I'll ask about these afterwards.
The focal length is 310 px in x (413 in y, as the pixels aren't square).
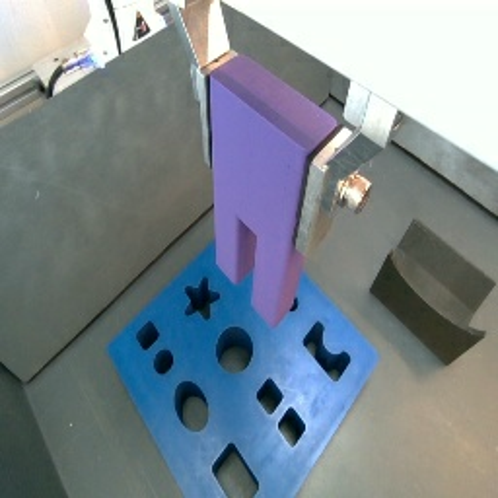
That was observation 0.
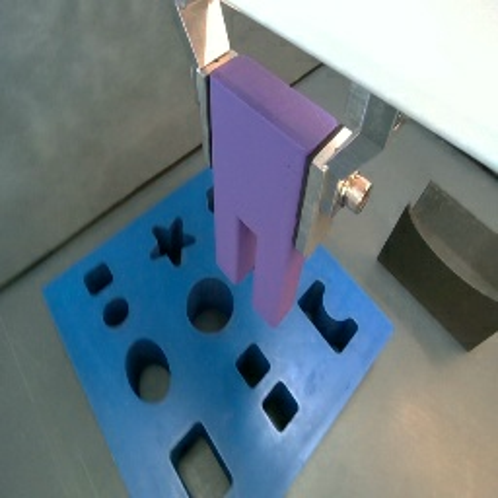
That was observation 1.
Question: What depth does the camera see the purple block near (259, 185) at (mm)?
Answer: 135 millimeters.

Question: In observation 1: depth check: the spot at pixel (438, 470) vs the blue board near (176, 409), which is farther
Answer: The spot at pixel (438, 470).

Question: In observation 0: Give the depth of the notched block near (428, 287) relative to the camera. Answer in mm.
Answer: 434 millimeters.

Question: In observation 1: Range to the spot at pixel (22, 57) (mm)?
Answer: 307 millimeters.

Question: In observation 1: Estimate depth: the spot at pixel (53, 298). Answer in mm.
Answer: 265 millimeters.

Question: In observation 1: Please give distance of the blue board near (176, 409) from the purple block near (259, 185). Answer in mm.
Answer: 160 millimeters.

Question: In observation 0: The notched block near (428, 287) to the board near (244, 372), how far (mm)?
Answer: 289 millimeters.

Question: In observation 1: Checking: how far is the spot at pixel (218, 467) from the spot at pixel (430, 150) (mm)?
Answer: 447 millimeters.

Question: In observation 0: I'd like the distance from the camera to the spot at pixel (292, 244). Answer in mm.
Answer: 140 millimeters.

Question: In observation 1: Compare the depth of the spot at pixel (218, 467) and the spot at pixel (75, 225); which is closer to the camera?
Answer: The spot at pixel (218, 467).

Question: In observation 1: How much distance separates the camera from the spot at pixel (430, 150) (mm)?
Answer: 461 millimeters.

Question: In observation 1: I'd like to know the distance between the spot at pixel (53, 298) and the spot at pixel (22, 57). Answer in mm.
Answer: 193 millimeters.

